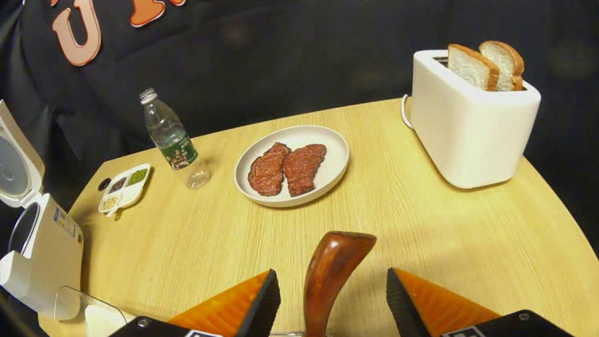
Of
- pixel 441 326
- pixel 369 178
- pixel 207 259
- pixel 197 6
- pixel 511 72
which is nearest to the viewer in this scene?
pixel 441 326

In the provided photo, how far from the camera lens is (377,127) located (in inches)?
18.89

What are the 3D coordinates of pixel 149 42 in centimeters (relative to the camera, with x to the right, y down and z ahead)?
(-41.0, -36.5, 51.5)

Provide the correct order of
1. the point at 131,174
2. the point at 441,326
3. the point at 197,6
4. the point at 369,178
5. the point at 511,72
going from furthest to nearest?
the point at 131,174 > the point at 197,6 > the point at 369,178 > the point at 511,72 > the point at 441,326

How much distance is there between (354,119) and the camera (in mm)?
523

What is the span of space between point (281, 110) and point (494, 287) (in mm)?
623

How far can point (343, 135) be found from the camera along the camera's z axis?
487 millimetres

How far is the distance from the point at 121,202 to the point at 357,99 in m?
0.651

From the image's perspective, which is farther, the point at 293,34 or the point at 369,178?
the point at 293,34

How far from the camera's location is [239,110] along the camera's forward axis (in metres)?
0.664

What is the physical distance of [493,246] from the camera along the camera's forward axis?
22.6cm

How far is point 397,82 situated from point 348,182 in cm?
36.5

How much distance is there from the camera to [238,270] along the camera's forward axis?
1.017 ft

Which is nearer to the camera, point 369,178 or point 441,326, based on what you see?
point 441,326

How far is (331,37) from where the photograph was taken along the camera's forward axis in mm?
505

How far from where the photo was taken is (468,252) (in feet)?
0.773

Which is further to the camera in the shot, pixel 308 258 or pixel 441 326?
pixel 308 258

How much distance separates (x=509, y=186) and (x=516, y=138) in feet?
0.326

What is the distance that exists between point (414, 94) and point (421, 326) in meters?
0.406

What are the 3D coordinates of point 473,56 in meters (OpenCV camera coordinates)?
(0.208, -0.156, 0.230)

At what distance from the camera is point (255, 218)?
1.239 ft

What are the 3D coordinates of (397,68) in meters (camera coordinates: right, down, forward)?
(0.230, -0.275, 0.543)

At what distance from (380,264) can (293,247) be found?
11.3cm
